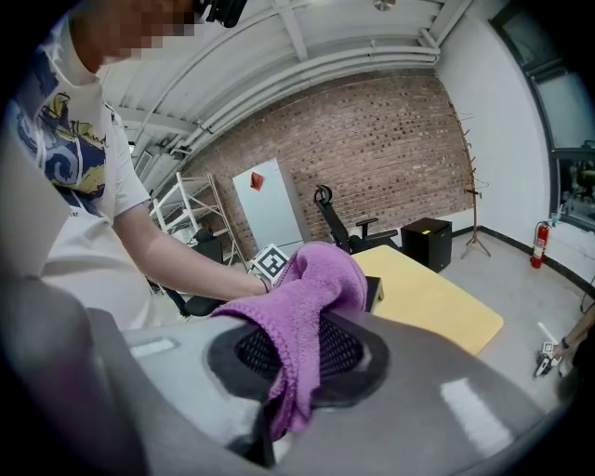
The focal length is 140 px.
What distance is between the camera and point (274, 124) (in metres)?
1.540

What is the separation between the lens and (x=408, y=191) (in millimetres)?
1451

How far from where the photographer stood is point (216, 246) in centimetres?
134.0

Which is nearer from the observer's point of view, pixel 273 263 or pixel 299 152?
pixel 273 263

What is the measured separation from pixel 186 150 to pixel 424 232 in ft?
10.602

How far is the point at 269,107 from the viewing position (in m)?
1.471

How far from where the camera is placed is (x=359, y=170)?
152.9 cm

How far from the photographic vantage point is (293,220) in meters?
1.304

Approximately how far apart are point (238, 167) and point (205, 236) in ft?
3.654

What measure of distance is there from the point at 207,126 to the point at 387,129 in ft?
7.321

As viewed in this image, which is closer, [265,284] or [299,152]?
[265,284]

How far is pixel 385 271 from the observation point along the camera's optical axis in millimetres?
476

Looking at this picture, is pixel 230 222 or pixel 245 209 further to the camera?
pixel 230 222

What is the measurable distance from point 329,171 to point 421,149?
1211 mm

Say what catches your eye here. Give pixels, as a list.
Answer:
- cloth (311,288)

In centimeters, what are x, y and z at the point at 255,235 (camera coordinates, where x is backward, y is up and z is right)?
(-141.4, 0.8, -47.6)

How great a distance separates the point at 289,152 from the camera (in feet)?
5.358

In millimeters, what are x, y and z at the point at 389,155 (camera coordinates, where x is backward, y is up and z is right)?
(-1380, 959, 1040)
